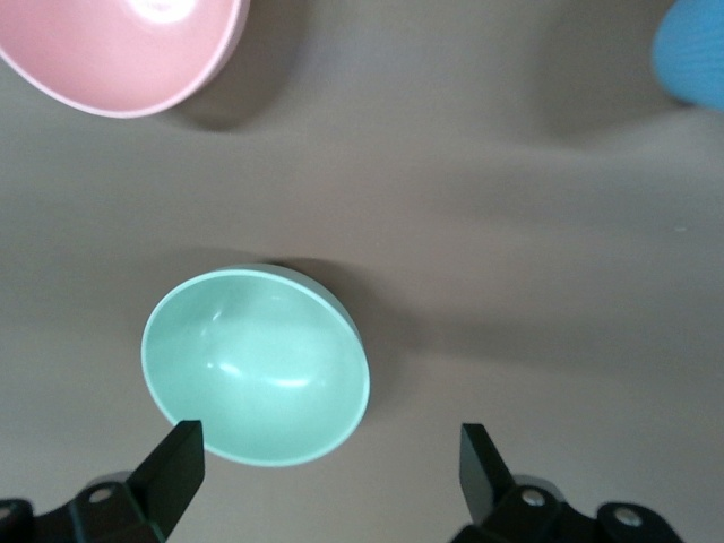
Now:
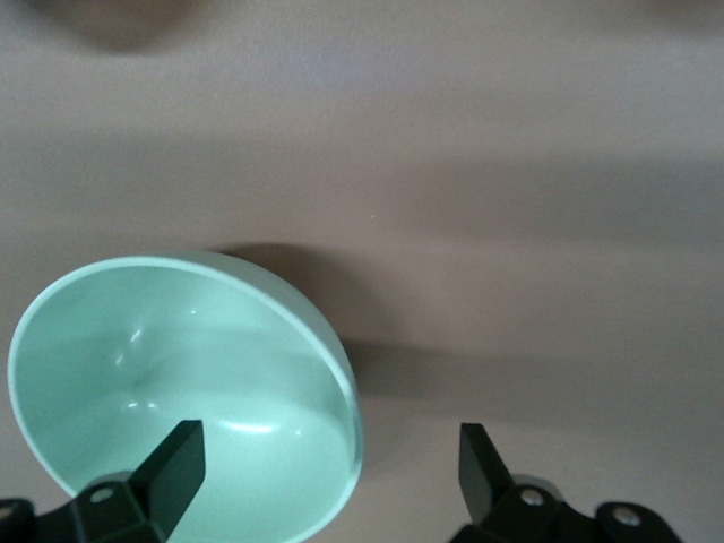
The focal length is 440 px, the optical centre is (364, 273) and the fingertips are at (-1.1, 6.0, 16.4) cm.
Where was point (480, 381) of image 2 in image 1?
[458, 340]
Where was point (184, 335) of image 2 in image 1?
[248, 316]
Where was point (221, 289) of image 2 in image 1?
[276, 285]
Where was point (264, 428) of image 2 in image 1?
[297, 381]
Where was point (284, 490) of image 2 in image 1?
[312, 422]
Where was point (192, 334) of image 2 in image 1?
[253, 316]
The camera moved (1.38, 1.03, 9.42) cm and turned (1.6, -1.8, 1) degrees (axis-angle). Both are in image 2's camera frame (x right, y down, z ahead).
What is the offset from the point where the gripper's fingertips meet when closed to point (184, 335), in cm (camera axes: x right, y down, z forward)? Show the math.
In image 1: (248, 316)
Lens distortion: small
Without the rotation = (248, 316) rotated by (-1.6, 1.8, -1) degrees = (263, 330)
Disparity in x = 263 - 184 = 79 px
Pixels from centre = 263 - 364 = -101 px
Depth = (focal length × move right - pixels from centre × move ahead) / disparity = (440 × 1.38 - (-101) × 9.42) / 79 = (607.2 - (-951.42)) / 79 = 1558.62 / 79 = 19.7 cm
Right of the camera = (x - centre x) × depth / focal length = (184 - 364) × 19.7 / 440 = -8.1 cm
Down from the camera = (y - centre y) × depth / focal length = (335 - 273) × 19.7 / 440 = 2.8 cm
From the fingertips = (right, down, depth) - fingertips = (-8.1, 2.8, 19.7) - (-1.1, 6.0, 16.4) = (-7.0, -3.2, 3.3) cm
Between the fingers? no
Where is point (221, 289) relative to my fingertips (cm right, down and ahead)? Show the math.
In image 1: (276, 285)
Lens distortion: small
Without the rotation = (276, 285) rotated by (-1.6, 1.8, -1) degrees = (291, 299)
Disparity in x = 291 - 221 = 70 px
Pixels from centre = 291 - 364 = -73 px
Depth = (focal length × move right - pixels from centre × move ahead) / disparity = (440 × 1.38 - (-73) × 9.42) / 70 = (607.2 - (-687.66)) / 70 = 1294.86 / 70 = 18.5 cm
Right of the camera = (x - centre x) × depth / focal length = (221 - 364) × 18.5 / 440 = -6.0 cm
Down from the camera = (y - centre y) × depth / focal length = (289 - 273) × 18.5 / 440 = 0.7 cm
From the fingertips = (right, down, depth) - fingertips = (-6.0, 0.7, 18.5) - (-1.1, 6.0, 16.4) = (-4.9, -5.3, 2.1) cm
Between the fingers? no
